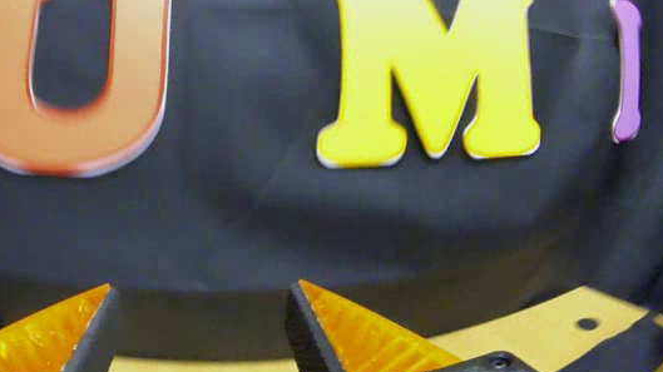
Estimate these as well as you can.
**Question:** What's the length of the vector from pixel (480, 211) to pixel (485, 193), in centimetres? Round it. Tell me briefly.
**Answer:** The distance of pixel (480, 211) from pixel (485, 193) is about 3 centimetres.

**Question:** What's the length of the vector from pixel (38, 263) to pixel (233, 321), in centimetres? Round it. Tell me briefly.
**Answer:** The distance of pixel (38, 263) from pixel (233, 321) is about 27 centimetres.

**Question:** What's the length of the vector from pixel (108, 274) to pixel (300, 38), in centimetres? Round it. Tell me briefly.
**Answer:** The distance of pixel (108, 274) from pixel (300, 38) is about 40 centimetres.

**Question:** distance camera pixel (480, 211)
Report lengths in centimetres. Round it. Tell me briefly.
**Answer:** The depth of pixel (480, 211) is 55 centimetres.

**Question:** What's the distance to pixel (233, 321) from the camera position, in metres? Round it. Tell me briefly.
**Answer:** The distance from the camera to pixel (233, 321) is 0.49 metres.

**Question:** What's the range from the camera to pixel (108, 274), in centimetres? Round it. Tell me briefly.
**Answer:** Looking through the camera, pixel (108, 274) is about 42 centimetres away.

